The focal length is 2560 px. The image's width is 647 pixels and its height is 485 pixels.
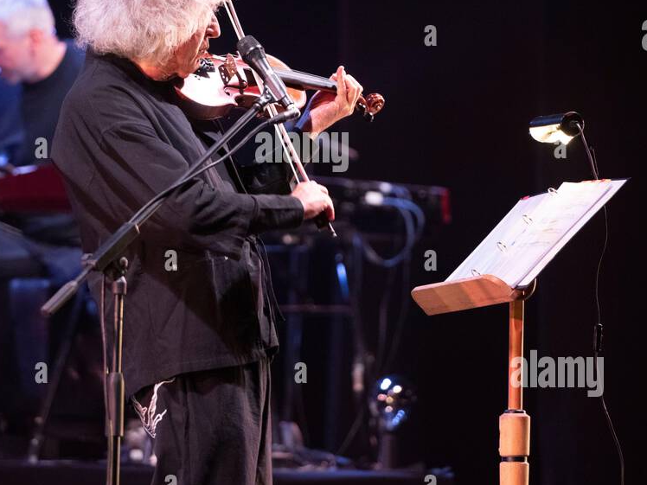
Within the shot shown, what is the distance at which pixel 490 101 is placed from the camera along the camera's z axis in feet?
33.3

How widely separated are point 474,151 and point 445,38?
1.57ft

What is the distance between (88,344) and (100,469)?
2.01m

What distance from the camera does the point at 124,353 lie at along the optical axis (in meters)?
5.52

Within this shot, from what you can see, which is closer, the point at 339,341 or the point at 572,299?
the point at 572,299

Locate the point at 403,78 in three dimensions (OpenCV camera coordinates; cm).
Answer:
(32, -66, 1035)

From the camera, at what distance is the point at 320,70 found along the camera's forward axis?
11.9m

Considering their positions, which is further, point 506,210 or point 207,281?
point 506,210

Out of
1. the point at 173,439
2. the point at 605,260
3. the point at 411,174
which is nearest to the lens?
the point at 173,439

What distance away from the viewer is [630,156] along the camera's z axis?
363 inches

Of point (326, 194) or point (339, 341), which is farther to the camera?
point (339, 341)

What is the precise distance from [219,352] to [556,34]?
4376 mm

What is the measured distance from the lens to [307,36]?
12232 millimetres

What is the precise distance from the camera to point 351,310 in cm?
1150

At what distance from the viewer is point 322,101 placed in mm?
6240

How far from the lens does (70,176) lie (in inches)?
221

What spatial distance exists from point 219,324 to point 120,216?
1.10 ft

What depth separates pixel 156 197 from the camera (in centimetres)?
520

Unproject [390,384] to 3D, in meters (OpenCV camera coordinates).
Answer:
(0.25, 0.53, 9.64)

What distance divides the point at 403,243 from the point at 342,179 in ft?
4.34

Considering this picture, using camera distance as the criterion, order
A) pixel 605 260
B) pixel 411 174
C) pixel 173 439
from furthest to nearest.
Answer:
pixel 411 174 → pixel 605 260 → pixel 173 439

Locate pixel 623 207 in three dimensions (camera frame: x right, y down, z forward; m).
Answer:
(1.07, -0.13, 9.14)

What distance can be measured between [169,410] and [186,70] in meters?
0.85
